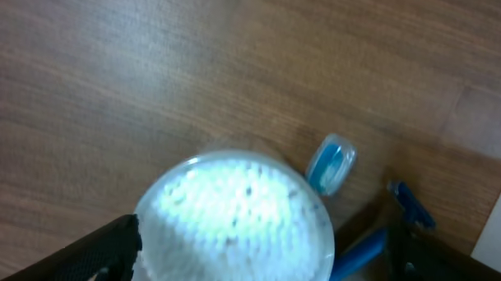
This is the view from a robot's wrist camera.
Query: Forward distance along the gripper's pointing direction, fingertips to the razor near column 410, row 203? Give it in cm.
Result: 7.3
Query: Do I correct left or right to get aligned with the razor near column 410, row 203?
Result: right
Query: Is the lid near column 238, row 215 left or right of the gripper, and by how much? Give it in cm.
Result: 0.9 left
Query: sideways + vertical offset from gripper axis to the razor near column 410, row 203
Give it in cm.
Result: 10.3 right, 5.2 down
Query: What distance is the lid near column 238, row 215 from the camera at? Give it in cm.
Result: 10.3
